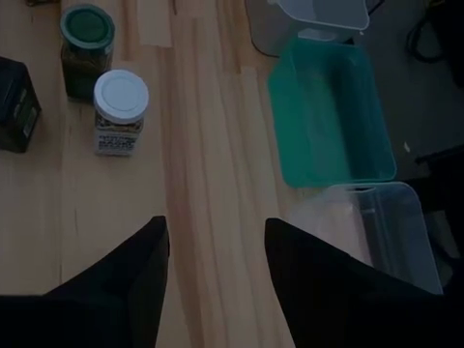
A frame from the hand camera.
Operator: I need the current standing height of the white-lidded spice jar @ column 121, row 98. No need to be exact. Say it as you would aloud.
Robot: eleven centimetres
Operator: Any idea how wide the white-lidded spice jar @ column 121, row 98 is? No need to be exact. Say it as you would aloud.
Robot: four centimetres
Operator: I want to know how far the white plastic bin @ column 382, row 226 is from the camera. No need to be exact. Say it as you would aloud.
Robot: forty-one centimetres
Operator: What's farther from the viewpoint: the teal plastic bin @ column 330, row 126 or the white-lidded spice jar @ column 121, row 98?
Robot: the teal plastic bin
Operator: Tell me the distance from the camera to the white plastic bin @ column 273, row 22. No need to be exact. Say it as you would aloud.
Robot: forty centimetres
